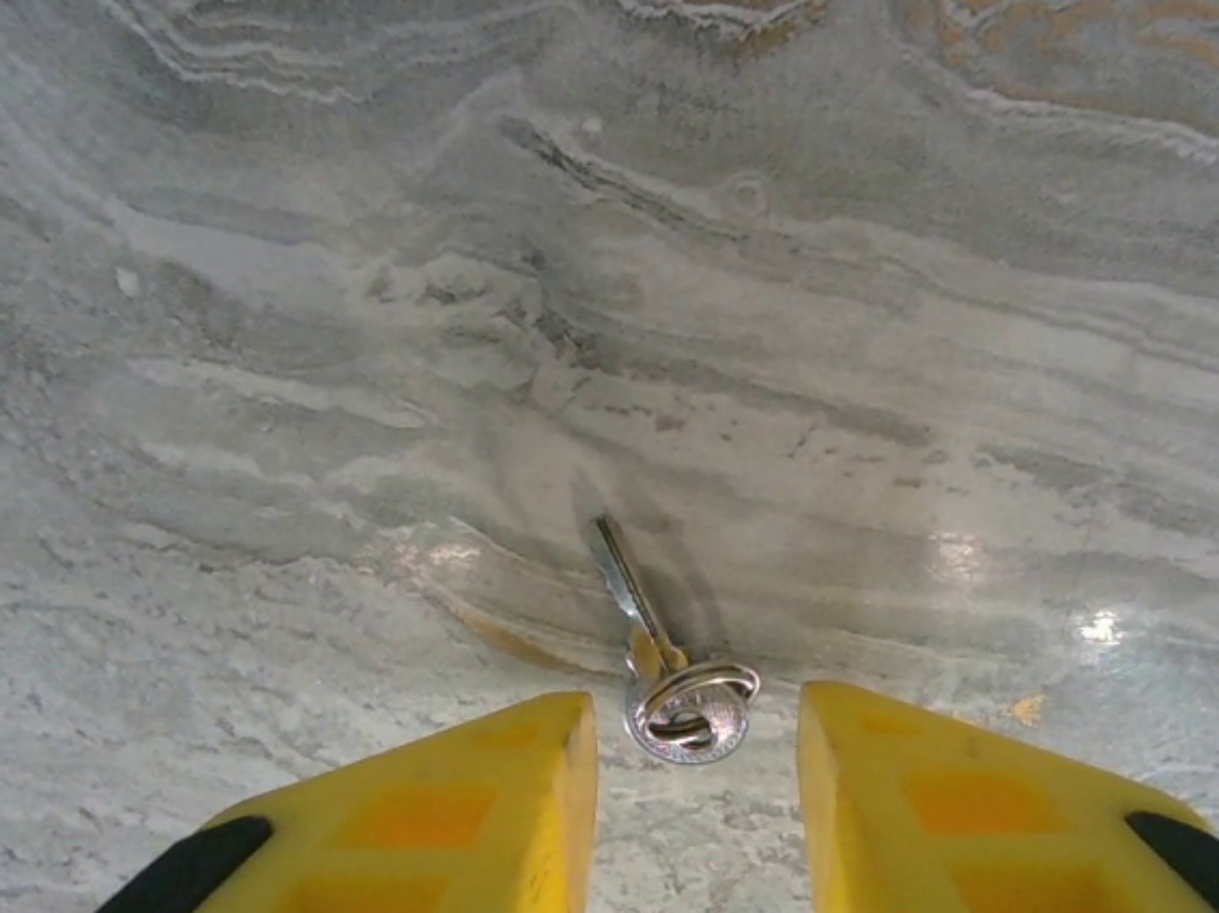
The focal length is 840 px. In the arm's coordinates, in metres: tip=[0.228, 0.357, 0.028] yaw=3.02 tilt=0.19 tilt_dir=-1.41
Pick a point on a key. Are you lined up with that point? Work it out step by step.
Key: pixel (654, 634)
Where the gripper would land: (704, 687)
Error right in the picture ≈ -0.006 m
Error up in the picture ≈ 0.007 m
Picture right, in the arm's axes = (cos(yaw), sin(yaw)) = (cos(3.02), sin(3.02)) = (-0.993, 0.121)
Picture up, in the arm's axes = (-sin(yaw), cos(yaw)) = (-0.121, -0.993)
Move = error right × picture right + error up × picture up = -0.006 × (-0.993, 0.121) + 0.007 × (-0.121, -0.993) = (0.005, -0.008) m
New position = tip + move = (0.228, 0.357) + (0.005, -0.008) = (0.233, 0.349) m
Length of the move = √(0.005² + (-0.008)²) = 0.009 m
Lined up (within 0.02 m)? 0.009 < 0.02, so yes
